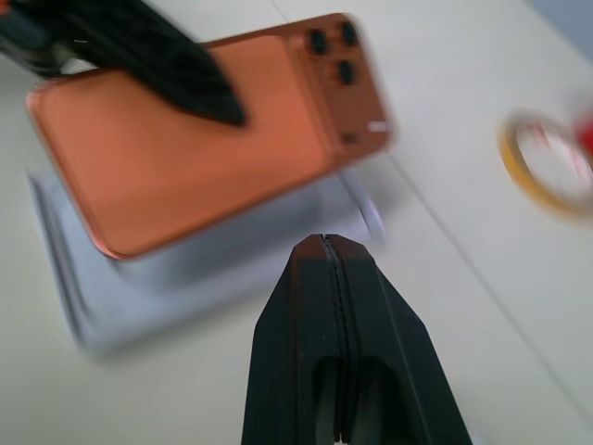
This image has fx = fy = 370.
estimated depth of the spot at 85,46:
14.8 cm.
est. distance the spot at 264,99 to the spot at 57,246:
14.2 cm.
the spot at 57,246 distance to camera:
20.4 cm.
the spot at 31,184 z distance from camera:
21.6 cm.
